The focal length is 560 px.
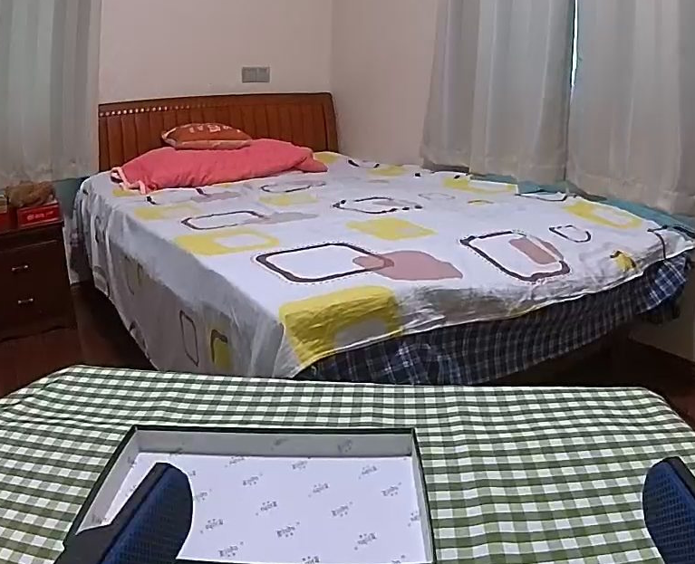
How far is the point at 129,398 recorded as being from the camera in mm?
764

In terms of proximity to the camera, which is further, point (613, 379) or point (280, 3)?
point (280, 3)

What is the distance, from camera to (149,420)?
2.332 ft

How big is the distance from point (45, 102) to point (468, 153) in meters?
1.954

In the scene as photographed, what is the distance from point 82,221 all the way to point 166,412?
1.932 meters

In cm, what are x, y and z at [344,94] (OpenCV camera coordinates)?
(-3.4, -109.0, 311.7)

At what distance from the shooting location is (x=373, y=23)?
9.257 ft

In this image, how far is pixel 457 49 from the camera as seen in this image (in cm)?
224.0

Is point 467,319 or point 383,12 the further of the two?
point 383,12

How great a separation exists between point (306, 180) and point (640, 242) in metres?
1.349

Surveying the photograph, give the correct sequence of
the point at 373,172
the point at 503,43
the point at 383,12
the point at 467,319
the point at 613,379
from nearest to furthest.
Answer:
the point at 467,319
the point at 613,379
the point at 503,43
the point at 373,172
the point at 383,12

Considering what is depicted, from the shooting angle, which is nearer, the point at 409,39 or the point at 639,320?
the point at 639,320

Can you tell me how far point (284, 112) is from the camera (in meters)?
3.044

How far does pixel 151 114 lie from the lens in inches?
102.46

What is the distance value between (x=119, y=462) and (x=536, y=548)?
1.439ft

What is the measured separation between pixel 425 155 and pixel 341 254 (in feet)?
4.970

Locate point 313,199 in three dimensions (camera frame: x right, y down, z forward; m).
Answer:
(-0.115, -0.277, 1.862)

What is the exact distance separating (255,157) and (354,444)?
2073 millimetres

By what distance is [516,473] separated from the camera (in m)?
0.559

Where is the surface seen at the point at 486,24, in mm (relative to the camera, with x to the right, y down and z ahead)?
(531, -1049, 2030)

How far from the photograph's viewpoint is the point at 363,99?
2.987 m

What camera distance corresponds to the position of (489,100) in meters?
2.118

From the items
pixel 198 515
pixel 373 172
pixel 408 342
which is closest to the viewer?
pixel 198 515
